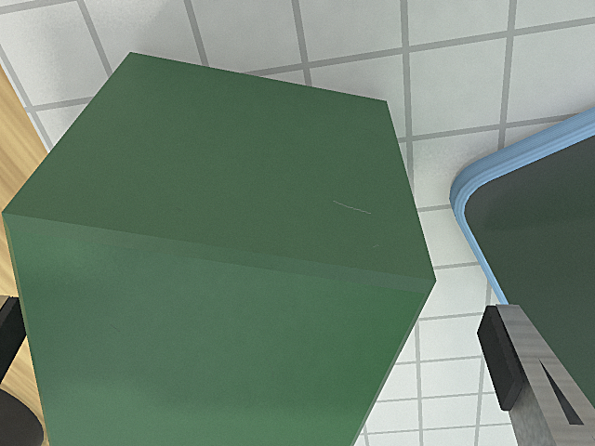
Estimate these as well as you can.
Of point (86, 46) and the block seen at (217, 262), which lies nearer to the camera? block seen at (217, 262)
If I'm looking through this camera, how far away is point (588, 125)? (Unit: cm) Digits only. 10.7
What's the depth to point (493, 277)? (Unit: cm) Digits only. 13.2
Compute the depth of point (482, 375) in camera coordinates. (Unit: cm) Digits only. 17.1
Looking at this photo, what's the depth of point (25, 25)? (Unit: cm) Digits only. 10.3
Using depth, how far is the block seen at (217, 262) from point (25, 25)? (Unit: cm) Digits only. 7.5
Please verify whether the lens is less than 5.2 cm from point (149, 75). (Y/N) N
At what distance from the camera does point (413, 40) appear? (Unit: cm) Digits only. 10.3
